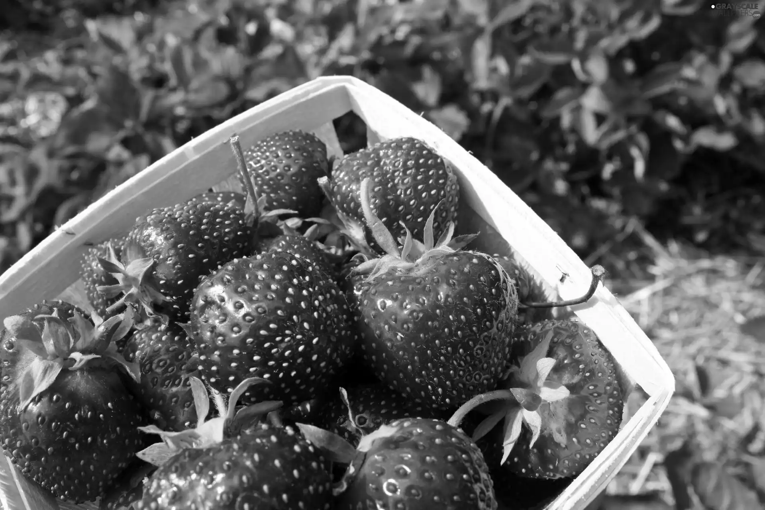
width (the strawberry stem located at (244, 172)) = 0.002 meters.
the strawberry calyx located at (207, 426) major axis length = 0.030 meters.
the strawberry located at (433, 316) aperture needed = 0.036 meters.
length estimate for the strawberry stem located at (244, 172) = 0.022 meters.
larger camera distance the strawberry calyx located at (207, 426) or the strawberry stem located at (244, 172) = The strawberry stem.
